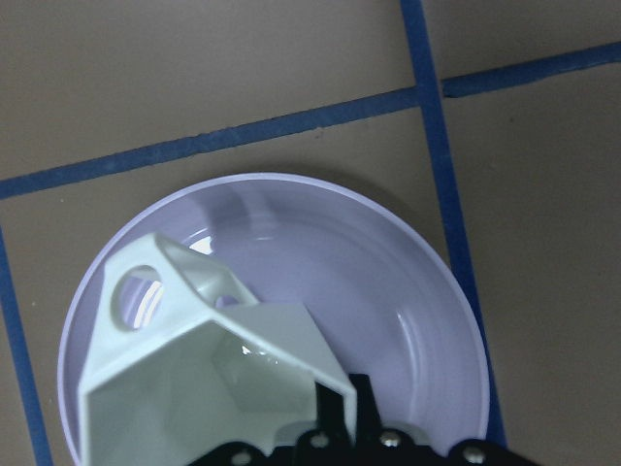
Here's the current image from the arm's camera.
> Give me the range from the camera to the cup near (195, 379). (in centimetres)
It's roughly 18.9 cm from the lens.
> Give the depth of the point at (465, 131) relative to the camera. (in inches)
It's about 8.5 in away.
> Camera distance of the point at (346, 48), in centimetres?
Maybe 21.9 cm.
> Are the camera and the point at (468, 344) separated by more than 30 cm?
No
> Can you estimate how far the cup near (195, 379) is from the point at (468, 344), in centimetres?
Roughly 12.1 cm in a straight line.
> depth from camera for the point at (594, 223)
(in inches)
Roughly 8.4 in from the viewpoint.
